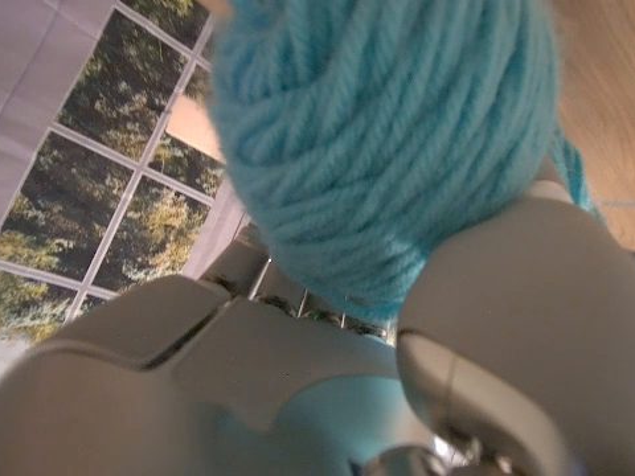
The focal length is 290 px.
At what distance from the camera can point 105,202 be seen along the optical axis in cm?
52.8

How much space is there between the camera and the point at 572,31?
25.6 cm

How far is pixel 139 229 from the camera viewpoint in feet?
1.798

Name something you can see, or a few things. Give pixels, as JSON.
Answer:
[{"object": "loose strand", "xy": [578, 173]}, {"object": "yarn", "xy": [380, 120]}]

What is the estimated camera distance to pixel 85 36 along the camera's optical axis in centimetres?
50.6

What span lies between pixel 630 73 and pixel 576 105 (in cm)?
6.4

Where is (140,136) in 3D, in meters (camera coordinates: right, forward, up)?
(-0.283, 0.535, 0.152)

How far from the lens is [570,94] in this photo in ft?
1.031

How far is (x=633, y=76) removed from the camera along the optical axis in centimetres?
25.9

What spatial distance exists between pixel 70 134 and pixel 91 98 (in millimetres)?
59

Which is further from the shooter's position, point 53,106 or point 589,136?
point 53,106

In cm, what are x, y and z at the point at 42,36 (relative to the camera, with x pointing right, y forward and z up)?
(-38.4, 49.1, 26.5)

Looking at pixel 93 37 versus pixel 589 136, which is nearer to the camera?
pixel 589 136

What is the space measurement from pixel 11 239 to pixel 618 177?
2.970ft

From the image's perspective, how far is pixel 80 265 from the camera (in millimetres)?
528

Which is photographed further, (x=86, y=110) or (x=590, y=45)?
(x=86, y=110)

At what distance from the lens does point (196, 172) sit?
0.567 m

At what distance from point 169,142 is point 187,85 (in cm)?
9.6
